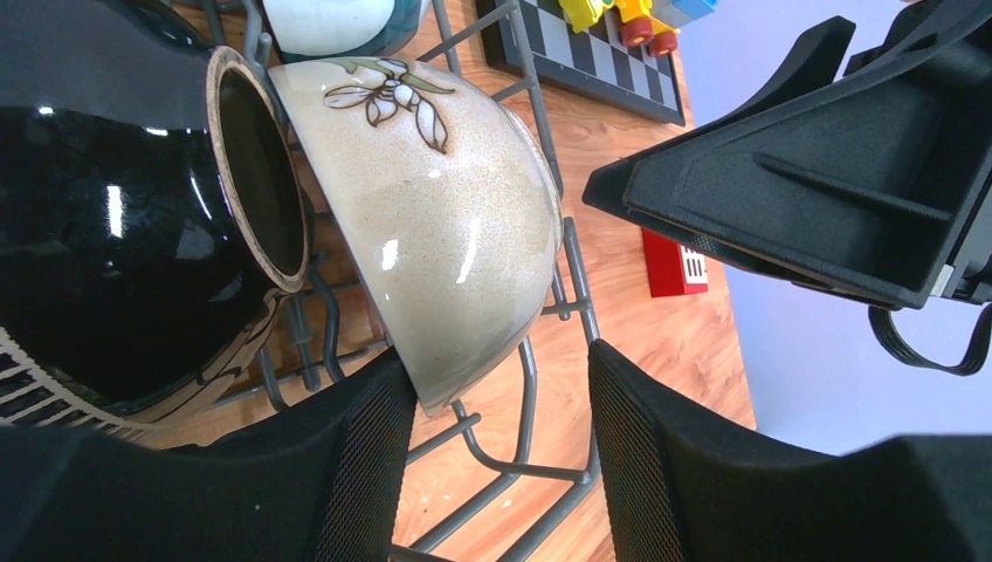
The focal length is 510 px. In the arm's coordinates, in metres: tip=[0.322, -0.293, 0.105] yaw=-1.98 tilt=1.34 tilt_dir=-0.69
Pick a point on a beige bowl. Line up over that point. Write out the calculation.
Beige bowl: pixel (425, 157)
Spot straight below the gripper: (330, 376)
Gap right in the image ≈ -0.047 m (measured in the arm's xy plane; from this camera angle, the point appears right of the landing spot)
Gap up in the image ≈ 0.035 m
Image right, in the arm's axes = (cos(yaw), sin(yaw)) = (cos(-1.98), sin(-1.98)) = (-0.398, -0.917)
Image up, in the arm's axes = (-sin(yaw), cos(yaw)) = (0.917, -0.398)
Move = gap right · image right + gap up · image up = -0.047 · (-0.398, -0.917) + 0.035 · (0.917, -0.398) = (0.051, 0.029) m
New position = tip + move = (0.322, -0.293) + (0.051, 0.029) = (0.373, -0.264) m
Distance to move = √(0.051² + 0.029²) = 0.059 m
Lined up before moving (within 0.02 m)? 0.059 ≥ 0.02, so no
